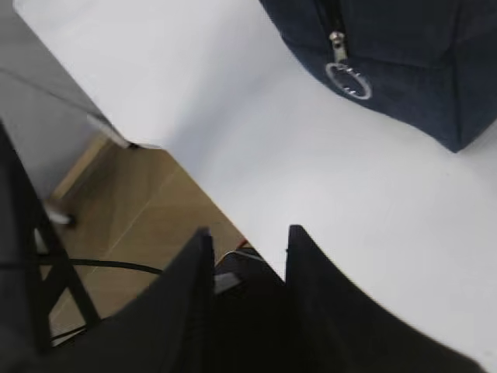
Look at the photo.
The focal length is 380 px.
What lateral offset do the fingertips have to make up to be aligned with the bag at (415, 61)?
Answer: About 3.3 inches to the right, I think.
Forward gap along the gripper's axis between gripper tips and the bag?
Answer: 3.6 inches more.
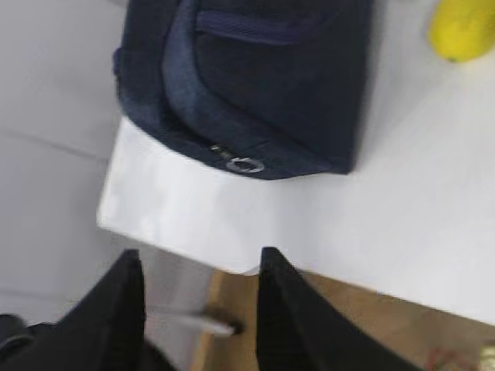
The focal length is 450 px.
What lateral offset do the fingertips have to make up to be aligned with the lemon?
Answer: About 7.7 inches to the right, I think.
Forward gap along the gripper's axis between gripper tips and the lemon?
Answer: 9.4 inches more.
